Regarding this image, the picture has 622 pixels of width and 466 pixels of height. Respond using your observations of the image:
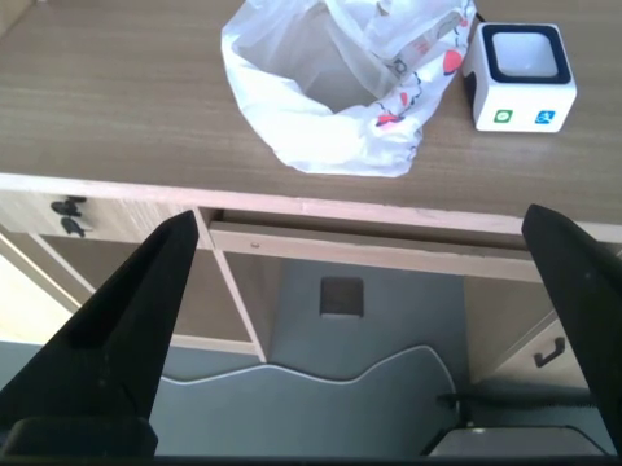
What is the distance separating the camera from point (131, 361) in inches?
3.43

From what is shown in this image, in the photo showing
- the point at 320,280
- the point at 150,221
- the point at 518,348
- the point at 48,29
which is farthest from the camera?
the point at 320,280

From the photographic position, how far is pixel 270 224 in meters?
0.541

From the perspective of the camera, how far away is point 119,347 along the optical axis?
83 mm

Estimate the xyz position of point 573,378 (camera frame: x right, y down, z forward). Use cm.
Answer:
(51.7, 28.8, 83.8)

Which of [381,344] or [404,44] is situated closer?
[404,44]

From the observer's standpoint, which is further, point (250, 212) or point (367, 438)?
point (367, 438)

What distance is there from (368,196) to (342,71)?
192mm

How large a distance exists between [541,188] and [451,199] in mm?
96

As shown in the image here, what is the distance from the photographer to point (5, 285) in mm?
727

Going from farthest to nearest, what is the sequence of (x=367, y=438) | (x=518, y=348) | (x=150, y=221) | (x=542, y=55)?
(x=367, y=438)
(x=518, y=348)
(x=150, y=221)
(x=542, y=55)

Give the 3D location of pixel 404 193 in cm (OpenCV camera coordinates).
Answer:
(9.4, -3.9, 43.5)

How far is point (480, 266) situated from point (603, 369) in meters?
0.441

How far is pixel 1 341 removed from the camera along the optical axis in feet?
3.299

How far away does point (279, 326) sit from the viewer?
1096mm

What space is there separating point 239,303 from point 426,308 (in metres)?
0.564

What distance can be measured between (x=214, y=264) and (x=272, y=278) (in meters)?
0.143

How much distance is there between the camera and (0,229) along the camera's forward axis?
61.6cm

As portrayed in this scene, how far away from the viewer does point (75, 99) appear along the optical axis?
521mm

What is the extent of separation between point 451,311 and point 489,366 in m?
0.231

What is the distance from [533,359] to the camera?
0.776 metres

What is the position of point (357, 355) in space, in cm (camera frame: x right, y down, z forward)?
(11.2, 30.2, 105.2)

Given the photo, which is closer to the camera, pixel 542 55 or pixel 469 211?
pixel 469 211
